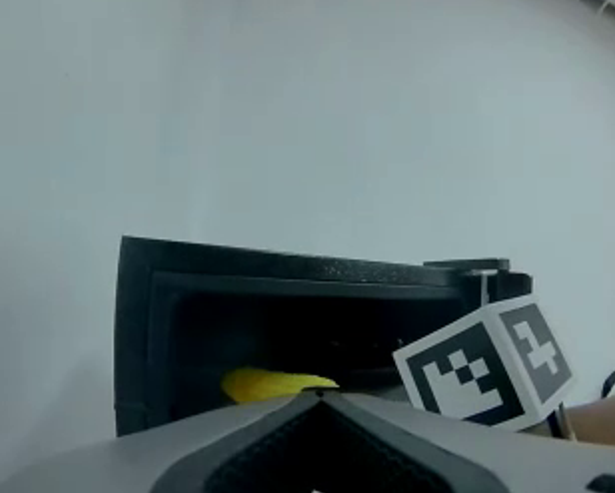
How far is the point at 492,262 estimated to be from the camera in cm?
31.1

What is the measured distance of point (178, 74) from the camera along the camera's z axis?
3.040ft

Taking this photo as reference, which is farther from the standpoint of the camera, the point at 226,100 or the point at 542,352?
the point at 226,100

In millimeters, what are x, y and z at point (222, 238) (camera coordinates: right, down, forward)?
(-265, -24, 921)

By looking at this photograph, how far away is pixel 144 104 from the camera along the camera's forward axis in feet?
2.502

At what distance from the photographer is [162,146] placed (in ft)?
2.984

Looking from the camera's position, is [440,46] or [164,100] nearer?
[164,100]

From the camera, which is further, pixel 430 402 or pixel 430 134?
pixel 430 134

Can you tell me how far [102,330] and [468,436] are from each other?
0.817 m

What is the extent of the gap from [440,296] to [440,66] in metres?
1.082

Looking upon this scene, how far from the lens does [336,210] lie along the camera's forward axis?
0.951 m

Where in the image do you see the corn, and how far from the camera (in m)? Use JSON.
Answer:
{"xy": [278, 384], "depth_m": 0.305}

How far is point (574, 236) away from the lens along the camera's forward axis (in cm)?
99.8

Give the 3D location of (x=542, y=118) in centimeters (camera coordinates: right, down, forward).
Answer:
(99.0, -54.1, 101.5)

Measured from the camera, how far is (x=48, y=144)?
454 mm

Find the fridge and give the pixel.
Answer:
(178, 332)

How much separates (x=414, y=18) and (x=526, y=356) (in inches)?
53.26

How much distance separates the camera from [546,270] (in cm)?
98.5

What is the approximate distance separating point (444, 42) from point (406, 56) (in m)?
0.203
